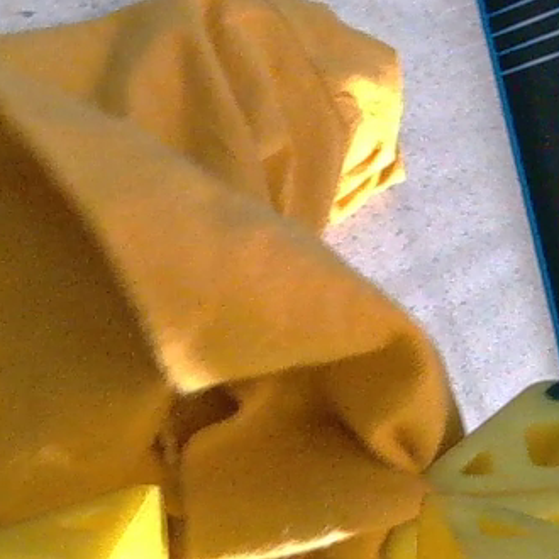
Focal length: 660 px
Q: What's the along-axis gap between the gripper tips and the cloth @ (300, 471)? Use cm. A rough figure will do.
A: 1 cm
